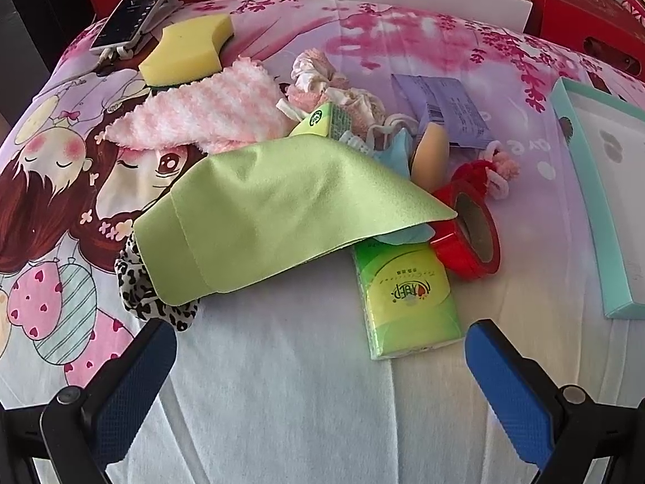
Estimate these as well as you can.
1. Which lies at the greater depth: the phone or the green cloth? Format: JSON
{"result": "phone"}
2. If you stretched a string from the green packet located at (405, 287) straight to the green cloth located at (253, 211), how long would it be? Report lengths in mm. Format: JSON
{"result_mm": 86}
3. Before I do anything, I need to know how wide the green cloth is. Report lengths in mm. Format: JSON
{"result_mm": 63}
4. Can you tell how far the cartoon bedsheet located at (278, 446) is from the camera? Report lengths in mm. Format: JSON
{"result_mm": 150}
